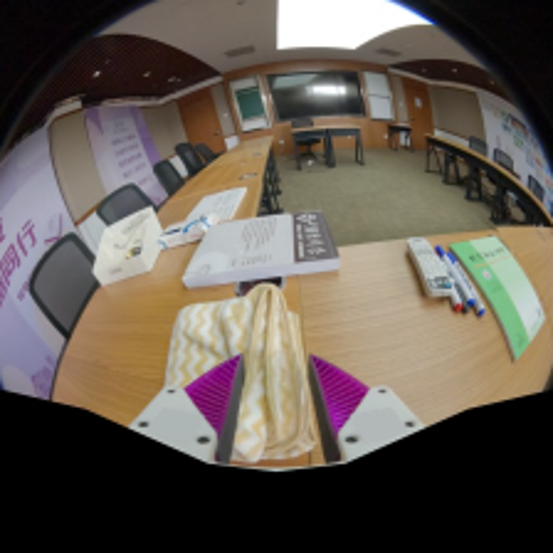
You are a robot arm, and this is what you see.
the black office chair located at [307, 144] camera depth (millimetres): 3600
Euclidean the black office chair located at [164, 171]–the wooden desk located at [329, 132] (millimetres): 2772
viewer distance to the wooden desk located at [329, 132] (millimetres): 2937
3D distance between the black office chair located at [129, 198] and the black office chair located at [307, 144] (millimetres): 3535
